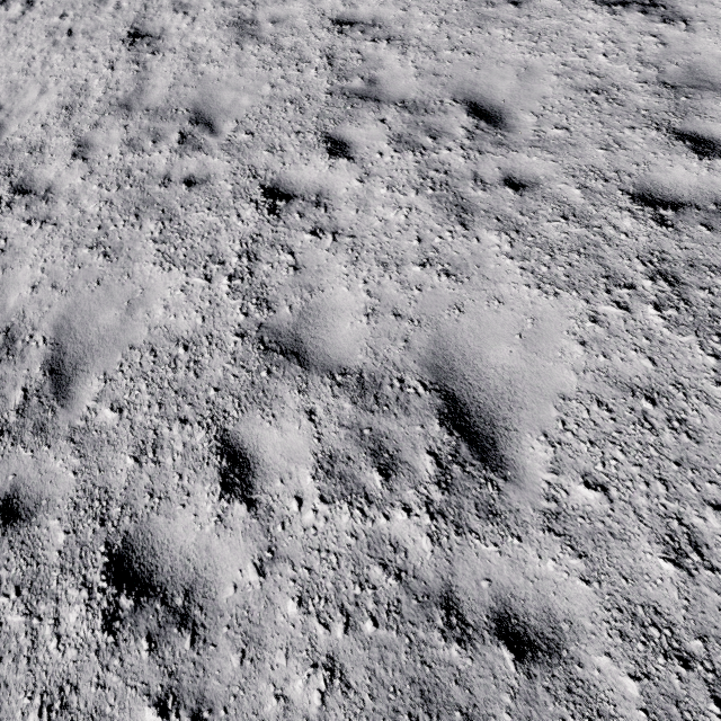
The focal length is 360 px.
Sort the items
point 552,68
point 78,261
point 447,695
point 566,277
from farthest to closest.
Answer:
1. point 552,68
2. point 78,261
3. point 566,277
4. point 447,695

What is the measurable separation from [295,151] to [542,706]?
5858 millimetres

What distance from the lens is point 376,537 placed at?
8.65 feet

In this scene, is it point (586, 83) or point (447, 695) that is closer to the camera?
point (447, 695)

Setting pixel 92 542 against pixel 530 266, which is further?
pixel 530 266

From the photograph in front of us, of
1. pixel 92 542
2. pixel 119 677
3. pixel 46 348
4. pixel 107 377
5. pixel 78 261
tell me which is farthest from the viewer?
pixel 78 261

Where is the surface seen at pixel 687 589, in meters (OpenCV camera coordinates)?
(2.05, 1.43, 2.26)

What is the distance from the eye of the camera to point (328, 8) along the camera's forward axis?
6473 mm

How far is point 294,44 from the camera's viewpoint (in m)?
6.12

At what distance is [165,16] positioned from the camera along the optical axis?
7.13 metres

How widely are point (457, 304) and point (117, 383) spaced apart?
3420 mm

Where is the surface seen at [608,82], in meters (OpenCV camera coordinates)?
(3.19, -3.56, 4.62)

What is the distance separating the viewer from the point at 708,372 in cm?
283

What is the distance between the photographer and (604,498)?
254cm

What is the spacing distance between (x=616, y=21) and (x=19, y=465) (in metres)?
9.15

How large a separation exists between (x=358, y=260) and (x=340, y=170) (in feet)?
4.95

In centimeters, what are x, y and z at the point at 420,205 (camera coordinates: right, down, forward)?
(68, -175, 406)

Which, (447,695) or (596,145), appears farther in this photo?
(596,145)

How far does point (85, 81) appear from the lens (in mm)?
6570

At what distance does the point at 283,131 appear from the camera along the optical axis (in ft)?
16.7

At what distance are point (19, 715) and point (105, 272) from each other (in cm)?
400

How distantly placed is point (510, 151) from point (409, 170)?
3.96 ft

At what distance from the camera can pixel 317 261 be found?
3.91 meters
